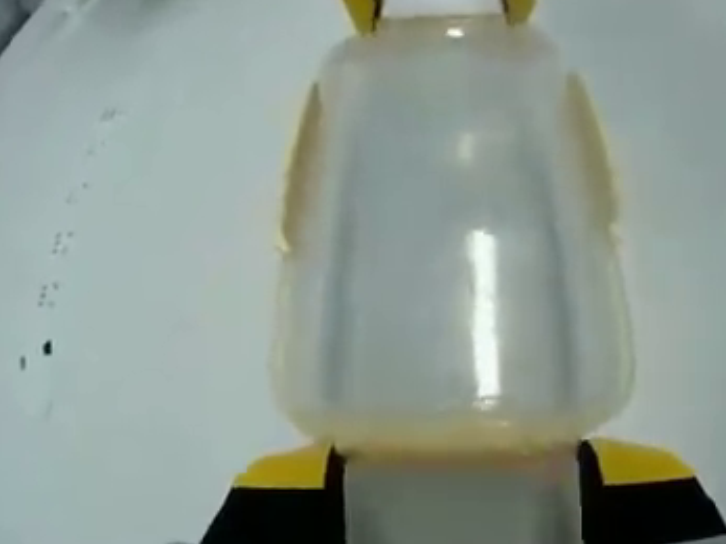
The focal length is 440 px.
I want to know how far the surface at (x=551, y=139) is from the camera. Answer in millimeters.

222 mm

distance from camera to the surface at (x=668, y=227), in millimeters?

185 mm

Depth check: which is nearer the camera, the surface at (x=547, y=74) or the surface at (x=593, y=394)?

The surface at (x=593, y=394)

